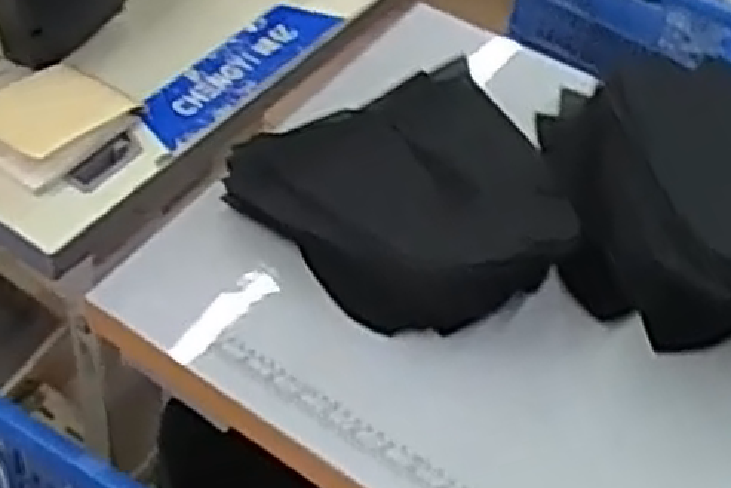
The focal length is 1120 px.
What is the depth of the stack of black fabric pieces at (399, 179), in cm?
95.7
